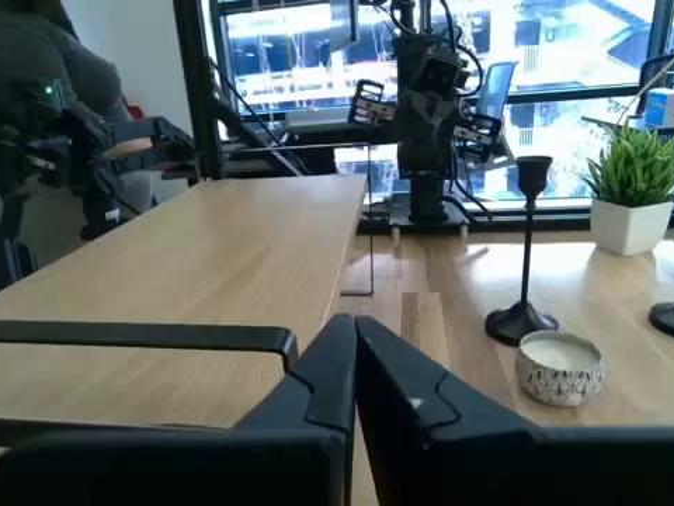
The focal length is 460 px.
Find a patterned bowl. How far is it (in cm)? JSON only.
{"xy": [558, 359], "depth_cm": 36.6}
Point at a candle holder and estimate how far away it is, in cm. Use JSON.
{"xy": [518, 321], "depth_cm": 43.5}
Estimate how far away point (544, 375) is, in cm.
34.1
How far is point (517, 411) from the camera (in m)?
0.341
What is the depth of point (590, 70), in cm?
344.3
